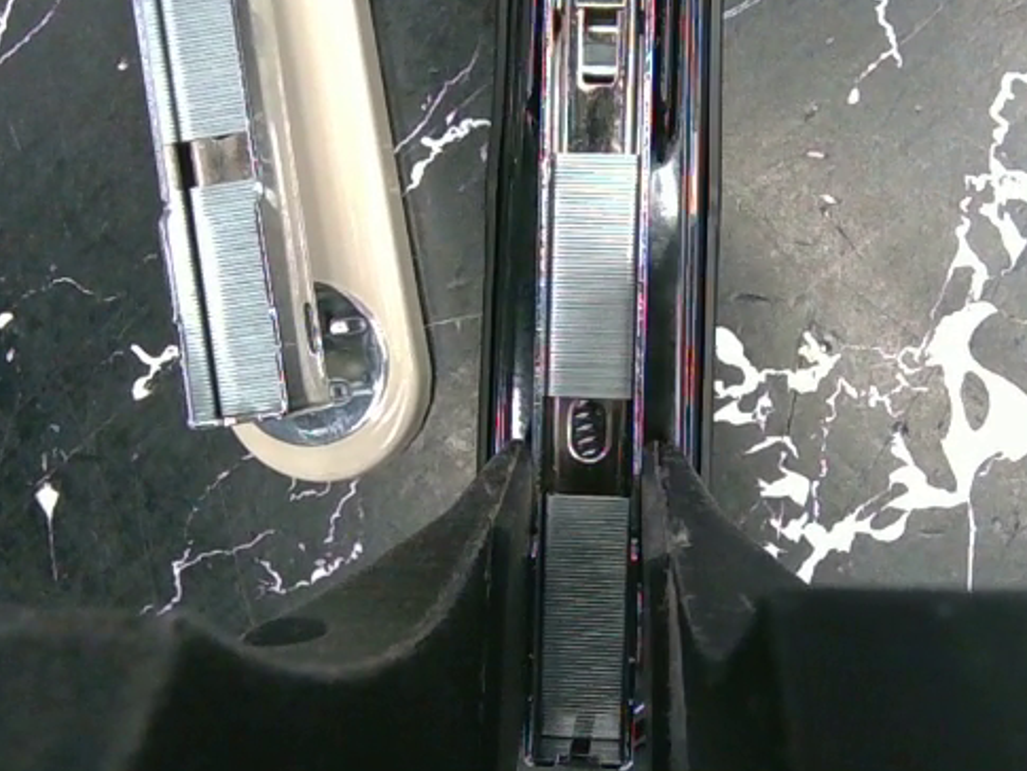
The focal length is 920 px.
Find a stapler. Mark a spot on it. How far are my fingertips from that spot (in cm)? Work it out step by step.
Where the fingertips would meet: pixel (588, 463), depth ≈ 14.9 cm
Stapler: pixel (282, 206), depth ≈ 14.0 cm
Forward = object depth − fingertip depth = 14.0 − 14.9 = -0.9 cm
Right of the fingertips ≈ -4.7 cm
Down from the fingertips ≈ -4.0 cm
Total distance = √(forward² + right² + down²) = √((-0.9)² + (-4.7)² + (-4.0)²) = 6.2 cm
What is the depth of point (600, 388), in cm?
13.2
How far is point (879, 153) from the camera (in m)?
0.157
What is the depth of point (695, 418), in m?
0.146
